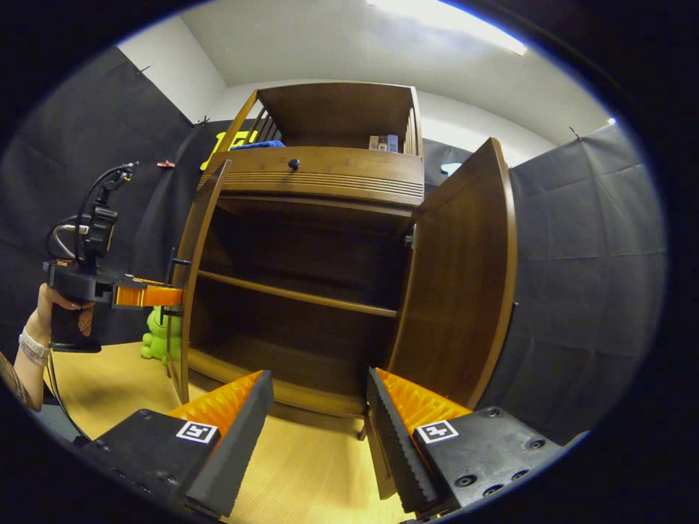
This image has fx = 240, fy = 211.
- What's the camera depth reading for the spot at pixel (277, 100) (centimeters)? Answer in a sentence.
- The camera is 75 cm from the spot at pixel (277, 100).
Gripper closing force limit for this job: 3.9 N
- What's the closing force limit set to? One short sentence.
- The closing force limit is 3.9 N.
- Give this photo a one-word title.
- Cabinet
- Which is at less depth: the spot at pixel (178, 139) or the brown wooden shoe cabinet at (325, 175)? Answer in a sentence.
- That would be the brown wooden shoe cabinet at (325, 175).
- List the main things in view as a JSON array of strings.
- ["brown cabinet with open doors", "two gripper jaws with orange inserts", "hand holding a black device", "green figure", "black curtains", "light wood surface", "ceiling light"]
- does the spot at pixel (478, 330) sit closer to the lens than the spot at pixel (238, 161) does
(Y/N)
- Y
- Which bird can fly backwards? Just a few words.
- The hummingbird
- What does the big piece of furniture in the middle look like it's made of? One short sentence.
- It looks like it's made of brown wood.
